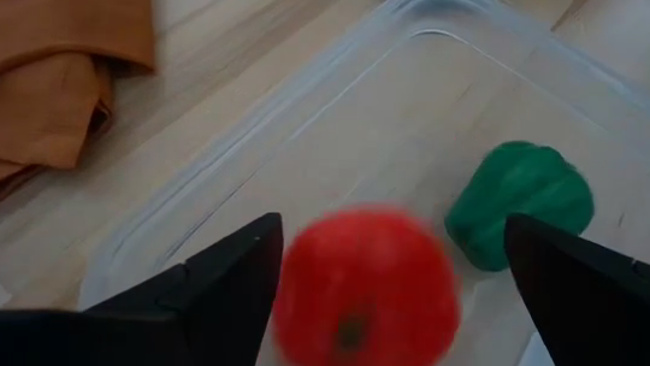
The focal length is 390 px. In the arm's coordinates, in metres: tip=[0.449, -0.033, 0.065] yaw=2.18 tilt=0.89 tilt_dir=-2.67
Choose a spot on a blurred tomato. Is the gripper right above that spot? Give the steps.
Blurred tomato: at (364, 290)
Going straight down, the gripper lands at: (390, 244)
Gap right in the image: about -0.008 m
Gap up in the image: about -0.014 m
Image right, in the arm's axes = (cos(yaw), sin(yaw)) = (cos(2.18), sin(2.18)) = (-0.572, 0.820)
Image up, in the arm's axes = (-sin(yaw), cos(yaw)) = (-0.820, -0.572)
Move = gap right * image right + gap up * image up = -0.008 * (-0.572, 0.820) + (-0.014) * (-0.820, -0.572) = (0.016, 0.001) m
New position = tip + move = (0.449, -0.033) + (0.016, 0.001) = (0.465, -0.032) m
Length of the move = sqrt(0.016^2 + 0.001^2) = 0.016 m
Lined up (within 0.02 m)? 0.016 < 0.02, so yes
